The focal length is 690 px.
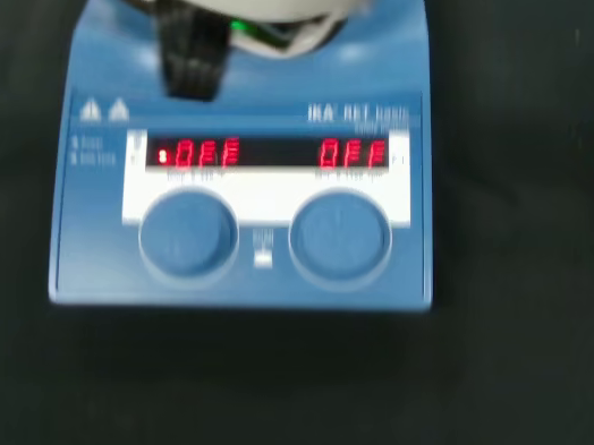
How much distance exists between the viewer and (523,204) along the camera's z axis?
32.0cm

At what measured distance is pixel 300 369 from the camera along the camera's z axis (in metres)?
0.288

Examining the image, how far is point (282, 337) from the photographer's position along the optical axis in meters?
0.294

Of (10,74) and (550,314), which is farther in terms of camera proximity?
(10,74)

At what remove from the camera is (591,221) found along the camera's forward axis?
0.315m

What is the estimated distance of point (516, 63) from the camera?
35.8 centimetres

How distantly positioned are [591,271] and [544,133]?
0.237 feet

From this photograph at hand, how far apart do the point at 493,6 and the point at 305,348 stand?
0.216m

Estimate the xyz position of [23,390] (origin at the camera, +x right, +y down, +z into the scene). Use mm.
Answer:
(-113, 69, 283)

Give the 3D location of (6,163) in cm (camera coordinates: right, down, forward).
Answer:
(-14.2, -2.9, 33.8)

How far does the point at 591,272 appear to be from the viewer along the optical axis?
0.304m

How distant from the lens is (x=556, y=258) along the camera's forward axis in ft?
1.010

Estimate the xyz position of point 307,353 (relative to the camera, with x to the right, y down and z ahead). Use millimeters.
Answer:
(5, 55, 291)

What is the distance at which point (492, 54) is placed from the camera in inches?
14.24

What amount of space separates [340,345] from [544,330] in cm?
8.5

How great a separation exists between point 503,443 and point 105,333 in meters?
0.168

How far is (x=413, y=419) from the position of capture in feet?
0.913

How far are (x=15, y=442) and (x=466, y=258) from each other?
203 millimetres

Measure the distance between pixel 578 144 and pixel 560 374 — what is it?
113 millimetres

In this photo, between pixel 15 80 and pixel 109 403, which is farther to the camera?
pixel 15 80
